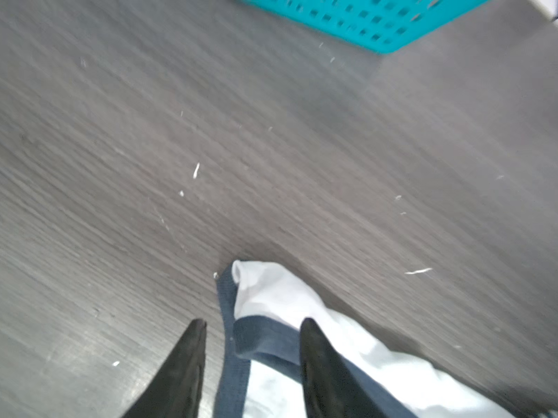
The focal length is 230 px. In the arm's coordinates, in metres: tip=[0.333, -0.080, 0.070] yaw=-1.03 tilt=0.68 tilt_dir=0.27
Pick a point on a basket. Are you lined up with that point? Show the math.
Basket: pixel (378, 25)
Where the gripper would land if lowered straight down: (226, 304)
Offset right in the image: about 0.111 m
Offset up in the image: about 0.191 m
Image right, in the arm's axes = (cos(yaw), sin(yaw)) = (cos(-1.03), sin(-1.03)) = (0.515, -0.857)
Image up, in the arm's axes = (-sin(yaw), cos(yaw)) = (0.857, 0.515)
Move = offset right * image right + offset up * image up = 0.111 * (0.515, -0.857) + 0.191 * (0.857, 0.515) = (0.221, 0.003) m
Goal = tip + move = (0.333, -0.080) + (0.221, 0.003) = (0.554, -0.077) m
Distance to move = sqrt(0.221^2 + 0.003^2) = 0.221 m
Lined up (within 0.02 m)? 0.221 >= 0.02, so no
